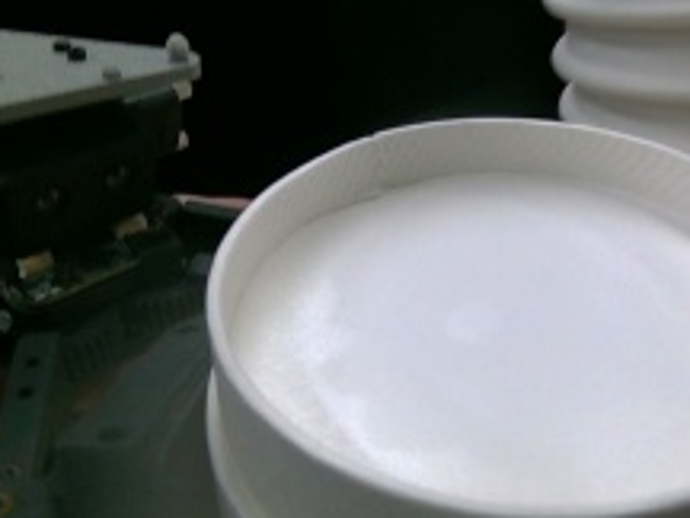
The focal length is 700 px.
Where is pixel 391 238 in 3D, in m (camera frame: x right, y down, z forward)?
(0.006, -0.002, 0.080)

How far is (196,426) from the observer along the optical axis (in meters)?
0.076

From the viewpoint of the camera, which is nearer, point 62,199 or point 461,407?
point 461,407

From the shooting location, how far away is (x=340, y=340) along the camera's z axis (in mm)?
70

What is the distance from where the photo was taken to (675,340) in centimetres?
6.5

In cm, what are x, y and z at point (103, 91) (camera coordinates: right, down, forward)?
(-6.1, -4.3, 19.1)

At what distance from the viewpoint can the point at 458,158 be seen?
88mm

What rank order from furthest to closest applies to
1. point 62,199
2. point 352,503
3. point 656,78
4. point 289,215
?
1. point 62,199
2. point 656,78
3. point 289,215
4. point 352,503

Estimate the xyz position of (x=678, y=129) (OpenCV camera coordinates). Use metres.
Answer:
(0.058, -0.023, 0.117)

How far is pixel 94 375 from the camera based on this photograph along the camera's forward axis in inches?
7.70

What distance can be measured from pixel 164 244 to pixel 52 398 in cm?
5.9

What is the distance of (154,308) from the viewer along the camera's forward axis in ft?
0.670

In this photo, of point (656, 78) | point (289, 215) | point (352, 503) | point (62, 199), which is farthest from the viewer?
point (62, 199)

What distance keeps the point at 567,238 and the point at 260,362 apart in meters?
0.037

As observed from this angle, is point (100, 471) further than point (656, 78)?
No

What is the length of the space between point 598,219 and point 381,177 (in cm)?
2.7

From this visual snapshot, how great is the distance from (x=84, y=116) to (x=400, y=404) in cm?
16.2

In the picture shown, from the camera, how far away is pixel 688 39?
0.361ft

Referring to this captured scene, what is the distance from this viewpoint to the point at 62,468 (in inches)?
2.81

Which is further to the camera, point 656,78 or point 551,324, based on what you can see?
point 656,78

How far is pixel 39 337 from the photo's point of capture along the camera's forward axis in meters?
0.187

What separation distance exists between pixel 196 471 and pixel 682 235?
61mm
